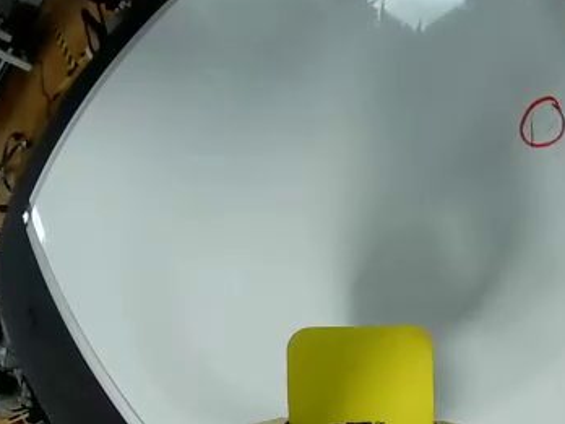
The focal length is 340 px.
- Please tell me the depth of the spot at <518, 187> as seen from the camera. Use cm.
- 15.2 centimeters.
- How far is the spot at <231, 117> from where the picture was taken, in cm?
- 22.1 centimeters.
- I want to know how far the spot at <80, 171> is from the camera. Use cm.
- 27.7 centimeters.
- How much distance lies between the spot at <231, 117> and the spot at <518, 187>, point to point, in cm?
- 17.9 centimeters.
